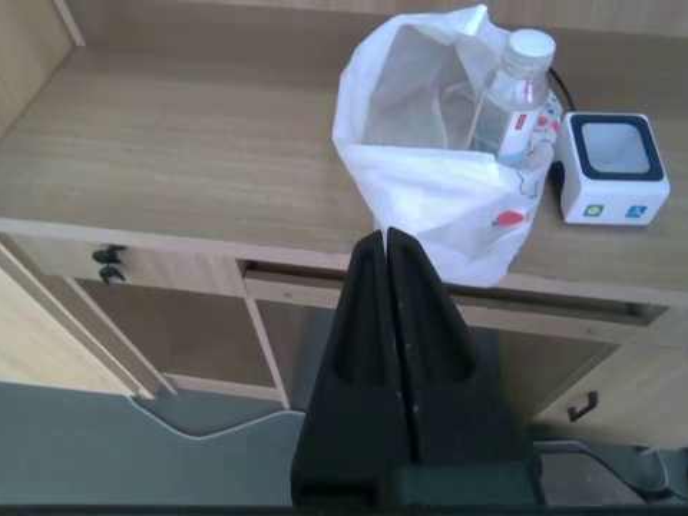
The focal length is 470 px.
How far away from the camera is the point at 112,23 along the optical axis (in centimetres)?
72.9

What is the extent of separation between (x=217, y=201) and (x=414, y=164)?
23.1 cm

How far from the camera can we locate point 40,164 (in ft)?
1.81

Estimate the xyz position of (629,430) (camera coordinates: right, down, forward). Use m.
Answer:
(0.534, 0.322, 0.875)

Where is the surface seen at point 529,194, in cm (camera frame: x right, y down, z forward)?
(17.3, -5.9, 44.0)

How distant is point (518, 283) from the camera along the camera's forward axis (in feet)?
1.61

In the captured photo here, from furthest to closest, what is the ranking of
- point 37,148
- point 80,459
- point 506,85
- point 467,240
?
point 80,459 > point 37,148 > point 467,240 > point 506,85

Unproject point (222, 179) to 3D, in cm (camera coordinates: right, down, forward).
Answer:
(-14.1, -9.1, 54.5)

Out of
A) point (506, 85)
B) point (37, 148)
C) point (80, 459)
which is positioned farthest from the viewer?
point (80, 459)

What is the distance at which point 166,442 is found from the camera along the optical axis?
1022mm

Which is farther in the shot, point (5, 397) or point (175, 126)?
point (5, 397)

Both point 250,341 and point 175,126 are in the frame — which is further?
point 250,341

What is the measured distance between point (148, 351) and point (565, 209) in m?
0.78

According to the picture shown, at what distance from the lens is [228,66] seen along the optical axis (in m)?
0.68

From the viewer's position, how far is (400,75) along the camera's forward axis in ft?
1.94

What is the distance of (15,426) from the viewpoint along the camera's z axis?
3.405ft

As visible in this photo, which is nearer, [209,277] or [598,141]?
[598,141]

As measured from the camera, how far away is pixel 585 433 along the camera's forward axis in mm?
915

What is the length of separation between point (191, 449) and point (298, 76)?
31.69 inches

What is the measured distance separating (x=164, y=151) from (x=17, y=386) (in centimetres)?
88.3

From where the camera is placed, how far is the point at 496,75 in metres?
0.41

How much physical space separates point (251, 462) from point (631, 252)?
2.744 feet

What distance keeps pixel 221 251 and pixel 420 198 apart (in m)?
0.22
